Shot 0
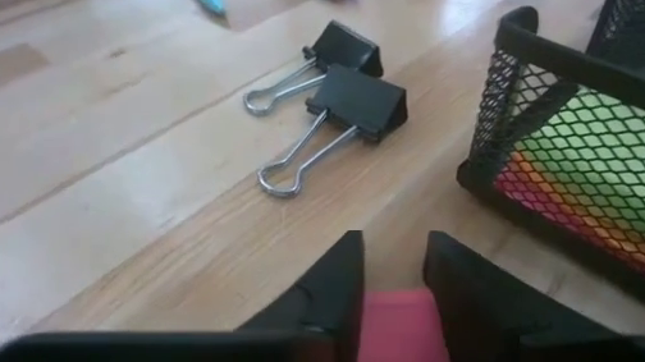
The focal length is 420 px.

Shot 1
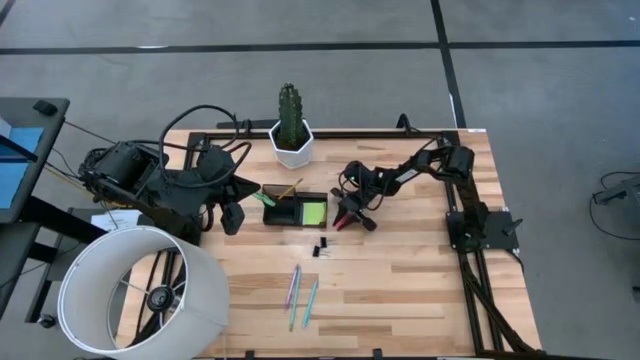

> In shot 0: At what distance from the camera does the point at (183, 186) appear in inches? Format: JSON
{"answer_in": 4.4}
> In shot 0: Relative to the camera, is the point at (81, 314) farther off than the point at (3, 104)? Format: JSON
{"answer": false}
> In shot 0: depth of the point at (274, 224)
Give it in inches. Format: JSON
{"answer_in": 3.8}
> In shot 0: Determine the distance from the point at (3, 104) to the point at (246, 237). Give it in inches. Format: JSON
{"answer_in": 4.5}
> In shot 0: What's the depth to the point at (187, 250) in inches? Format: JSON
{"answer_in": 3.7}
